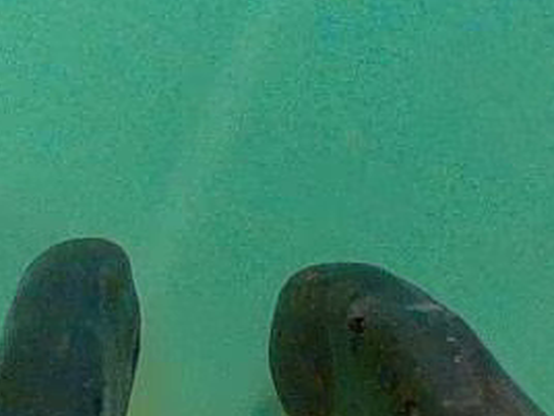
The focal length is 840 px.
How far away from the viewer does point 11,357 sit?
7.0cm

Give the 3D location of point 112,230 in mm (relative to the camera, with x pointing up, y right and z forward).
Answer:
(-4, -25, 127)

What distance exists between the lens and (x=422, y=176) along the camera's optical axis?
0.390 feet

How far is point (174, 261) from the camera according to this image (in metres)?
0.126

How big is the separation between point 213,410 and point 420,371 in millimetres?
62

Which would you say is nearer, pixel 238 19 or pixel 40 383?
pixel 40 383

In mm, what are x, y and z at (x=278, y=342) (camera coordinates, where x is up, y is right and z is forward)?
(-19, 0, 118)

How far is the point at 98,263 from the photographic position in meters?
0.105

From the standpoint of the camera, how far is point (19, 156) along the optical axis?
0.126 meters

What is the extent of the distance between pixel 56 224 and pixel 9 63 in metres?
0.026

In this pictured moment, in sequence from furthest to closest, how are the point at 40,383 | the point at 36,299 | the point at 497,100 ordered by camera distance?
the point at 497,100, the point at 36,299, the point at 40,383

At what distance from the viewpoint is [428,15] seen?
11.6 cm

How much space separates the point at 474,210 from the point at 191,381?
4.9 cm

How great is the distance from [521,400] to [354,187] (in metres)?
0.052

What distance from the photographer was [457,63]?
4.56 inches

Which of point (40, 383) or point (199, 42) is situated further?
point (199, 42)

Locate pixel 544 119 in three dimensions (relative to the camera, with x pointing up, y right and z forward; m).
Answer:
(0.011, 0.034, 0.115)

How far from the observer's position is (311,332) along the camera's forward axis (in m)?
0.103

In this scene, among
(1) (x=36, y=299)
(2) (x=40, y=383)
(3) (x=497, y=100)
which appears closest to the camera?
(2) (x=40, y=383)

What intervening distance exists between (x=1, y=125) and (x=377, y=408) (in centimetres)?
7.8

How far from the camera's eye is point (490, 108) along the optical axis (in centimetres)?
11.5

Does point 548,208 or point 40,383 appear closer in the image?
point 40,383

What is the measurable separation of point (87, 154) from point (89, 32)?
0.059 feet
